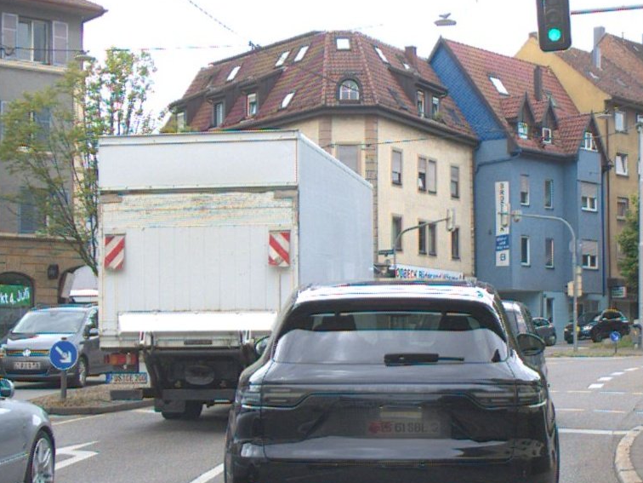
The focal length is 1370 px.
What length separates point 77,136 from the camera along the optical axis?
4891 centimetres

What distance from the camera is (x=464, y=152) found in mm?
77101

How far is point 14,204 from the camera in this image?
5545 centimetres

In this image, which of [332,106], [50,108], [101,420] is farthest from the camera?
[332,106]

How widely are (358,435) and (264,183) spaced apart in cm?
951

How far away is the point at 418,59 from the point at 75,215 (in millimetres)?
33647

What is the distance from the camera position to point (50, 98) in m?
50.6

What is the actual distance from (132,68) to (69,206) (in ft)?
28.9

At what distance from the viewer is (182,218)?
16.7m

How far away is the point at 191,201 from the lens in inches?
657

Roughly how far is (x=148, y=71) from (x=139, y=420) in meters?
32.6

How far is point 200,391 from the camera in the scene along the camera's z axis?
56.2 feet

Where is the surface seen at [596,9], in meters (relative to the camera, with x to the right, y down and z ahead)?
(4.27, -3.41, 21.33)

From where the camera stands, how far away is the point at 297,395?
24.5ft

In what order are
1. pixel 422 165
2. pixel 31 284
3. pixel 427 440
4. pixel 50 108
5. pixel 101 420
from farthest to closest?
pixel 422 165, pixel 31 284, pixel 50 108, pixel 101 420, pixel 427 440

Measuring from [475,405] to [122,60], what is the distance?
44787 millimetres

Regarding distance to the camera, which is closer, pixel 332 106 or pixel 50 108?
pixel 50 108

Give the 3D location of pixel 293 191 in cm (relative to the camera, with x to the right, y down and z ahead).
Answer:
(-33, -57, 1650)

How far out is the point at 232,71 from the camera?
79.2 metres

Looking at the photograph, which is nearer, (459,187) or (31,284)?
(31,284)

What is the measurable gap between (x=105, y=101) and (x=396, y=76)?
26.5 meters

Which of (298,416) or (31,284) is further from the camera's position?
(31,284)

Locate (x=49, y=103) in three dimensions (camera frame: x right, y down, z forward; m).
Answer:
(-9.85, -4.74, 50.38)
